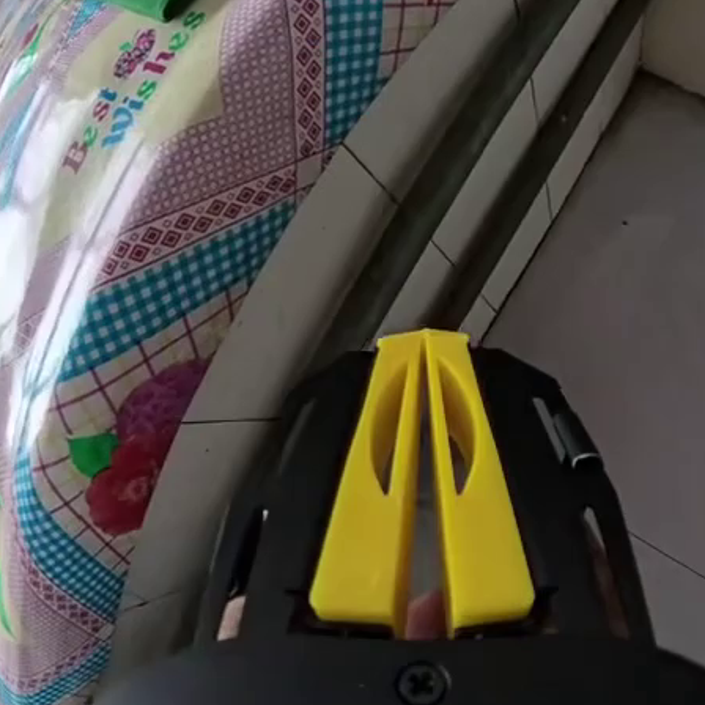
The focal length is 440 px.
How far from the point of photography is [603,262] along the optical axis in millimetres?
925

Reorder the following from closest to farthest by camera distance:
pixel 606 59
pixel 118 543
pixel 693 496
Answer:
pixel 118 543 → pixel 606 59 → pixel 693 496

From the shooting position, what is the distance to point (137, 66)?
0.316 metres

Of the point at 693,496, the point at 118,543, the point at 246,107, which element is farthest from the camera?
the point at 693,496

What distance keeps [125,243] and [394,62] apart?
0.245 meters

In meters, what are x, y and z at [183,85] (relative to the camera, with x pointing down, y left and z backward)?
(-0.188, 0.129, -0.279)

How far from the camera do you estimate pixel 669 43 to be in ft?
2.344

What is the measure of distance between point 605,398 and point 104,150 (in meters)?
1.020

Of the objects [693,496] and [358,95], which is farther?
[693,496]

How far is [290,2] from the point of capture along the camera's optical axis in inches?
9.85

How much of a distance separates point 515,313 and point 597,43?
2.081 ft

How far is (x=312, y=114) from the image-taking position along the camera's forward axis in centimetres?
29.9

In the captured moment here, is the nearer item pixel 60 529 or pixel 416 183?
pixel 60 529

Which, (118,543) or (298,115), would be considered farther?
(118,543)

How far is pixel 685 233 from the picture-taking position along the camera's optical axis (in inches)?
32.65

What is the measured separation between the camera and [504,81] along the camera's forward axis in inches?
16.28

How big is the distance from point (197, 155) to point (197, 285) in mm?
94

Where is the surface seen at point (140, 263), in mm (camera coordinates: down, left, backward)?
(-60, 150, -293)

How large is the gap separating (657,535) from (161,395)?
1056 mm

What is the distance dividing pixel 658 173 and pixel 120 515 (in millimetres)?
1235

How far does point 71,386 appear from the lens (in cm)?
30.6

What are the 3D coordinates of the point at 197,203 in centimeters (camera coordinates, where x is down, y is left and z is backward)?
(-10.1, 11.0, -29.1)

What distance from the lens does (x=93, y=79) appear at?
1.115 feet
